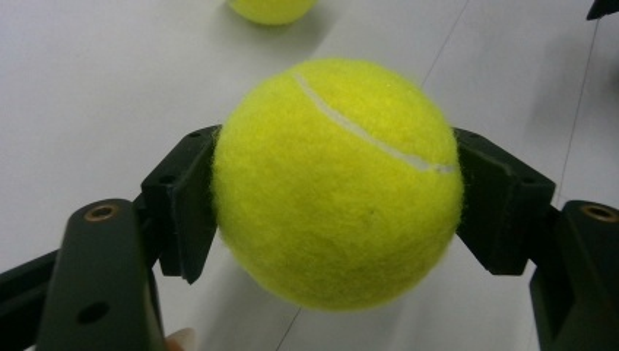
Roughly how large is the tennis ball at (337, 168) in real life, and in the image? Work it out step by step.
True span ≈ 6.6 cm
Endpoints: (337, 59), (337, 309)
Span in pixels = 309 − 59 = 250 px
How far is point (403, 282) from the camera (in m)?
0.08
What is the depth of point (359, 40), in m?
0.20
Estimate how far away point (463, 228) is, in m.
0.10
